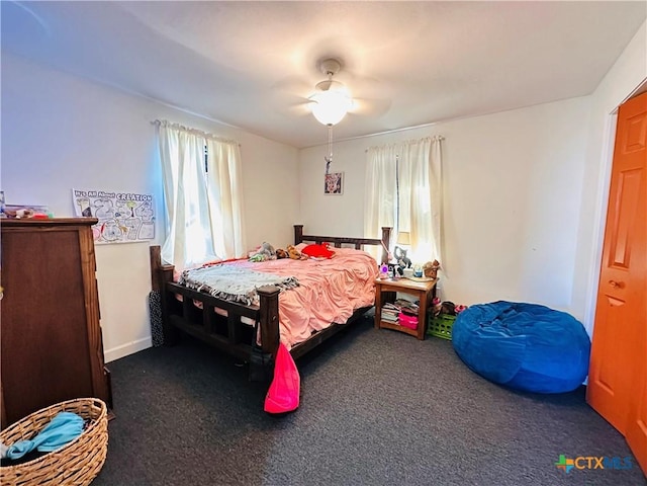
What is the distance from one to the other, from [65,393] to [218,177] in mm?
2298

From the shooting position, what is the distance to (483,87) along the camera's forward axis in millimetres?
2389

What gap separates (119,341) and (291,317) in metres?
1.73

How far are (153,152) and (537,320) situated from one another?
3839mm

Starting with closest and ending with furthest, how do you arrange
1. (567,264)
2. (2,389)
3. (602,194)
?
(2,389), (602,194), (567,264)

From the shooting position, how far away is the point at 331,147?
13.7ft

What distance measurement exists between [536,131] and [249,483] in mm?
3727

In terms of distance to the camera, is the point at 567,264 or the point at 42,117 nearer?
the point at 42,117

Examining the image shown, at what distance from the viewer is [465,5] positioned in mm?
1439

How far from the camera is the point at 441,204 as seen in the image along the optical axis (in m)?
3.33

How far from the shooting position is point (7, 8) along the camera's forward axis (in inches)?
58.6

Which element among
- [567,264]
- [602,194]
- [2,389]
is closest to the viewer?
[2,389]

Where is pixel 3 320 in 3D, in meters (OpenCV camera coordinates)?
(-1.65, 0.40, 1.41)

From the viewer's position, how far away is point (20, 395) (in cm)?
149

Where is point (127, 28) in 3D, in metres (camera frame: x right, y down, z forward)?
(-1.17, -1.28, 1.64)

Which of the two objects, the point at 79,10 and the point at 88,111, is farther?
the point at 88,111

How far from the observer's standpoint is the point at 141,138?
2580 mm

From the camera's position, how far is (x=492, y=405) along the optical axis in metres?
1.93

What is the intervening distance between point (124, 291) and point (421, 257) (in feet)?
10.6

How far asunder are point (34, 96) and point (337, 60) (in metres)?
2.24

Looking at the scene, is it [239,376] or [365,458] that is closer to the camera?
[365,458]

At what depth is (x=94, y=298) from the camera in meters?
1.71

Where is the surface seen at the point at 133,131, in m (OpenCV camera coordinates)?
(-1.75, -1.03, 2.53)
